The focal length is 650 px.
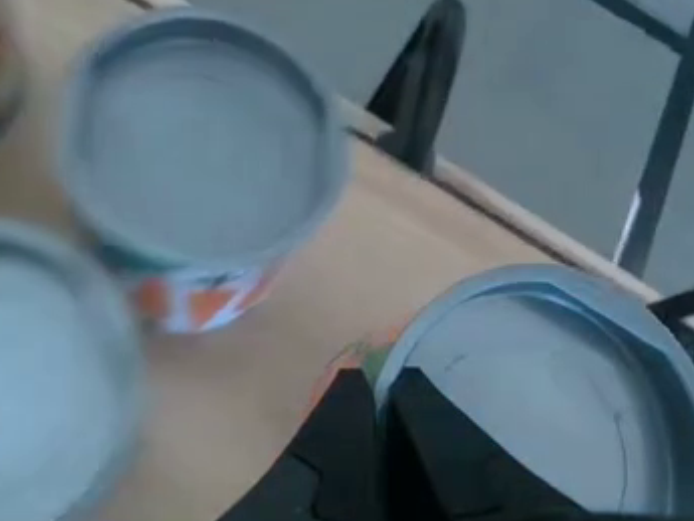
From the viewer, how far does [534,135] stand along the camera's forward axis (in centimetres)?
139.7

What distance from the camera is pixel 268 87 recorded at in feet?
0.55

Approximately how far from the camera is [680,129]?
60.79 inches

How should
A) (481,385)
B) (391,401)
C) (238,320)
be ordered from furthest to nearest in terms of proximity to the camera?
(238,320) → (481,385) → (391,401)

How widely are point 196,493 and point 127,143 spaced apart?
91 millimetres

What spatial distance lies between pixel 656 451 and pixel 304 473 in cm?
8.6

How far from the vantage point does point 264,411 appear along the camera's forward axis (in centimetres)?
18.1

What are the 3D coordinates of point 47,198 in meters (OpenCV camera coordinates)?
(-0.089, -0.018, 0.188)

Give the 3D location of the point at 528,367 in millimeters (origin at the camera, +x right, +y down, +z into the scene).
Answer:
(33, 20, 121)

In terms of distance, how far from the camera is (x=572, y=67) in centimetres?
151.2

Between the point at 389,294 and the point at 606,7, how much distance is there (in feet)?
5.45

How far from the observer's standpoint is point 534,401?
0.394 ft

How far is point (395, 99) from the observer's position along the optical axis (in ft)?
0.95

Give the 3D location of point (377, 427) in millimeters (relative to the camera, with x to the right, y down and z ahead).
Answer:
(4, 22, 87)

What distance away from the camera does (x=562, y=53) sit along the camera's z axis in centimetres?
151.7

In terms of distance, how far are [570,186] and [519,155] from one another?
4.80 inches

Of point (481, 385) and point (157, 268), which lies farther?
point (157, 268)

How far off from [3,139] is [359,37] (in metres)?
1.19

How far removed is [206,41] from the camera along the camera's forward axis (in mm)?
166

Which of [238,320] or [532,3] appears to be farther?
[532,3]

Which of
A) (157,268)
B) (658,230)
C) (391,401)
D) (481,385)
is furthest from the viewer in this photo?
(658,230)

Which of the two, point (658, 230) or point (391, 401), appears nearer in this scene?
point (391, 401)

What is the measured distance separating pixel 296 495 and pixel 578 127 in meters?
1.50
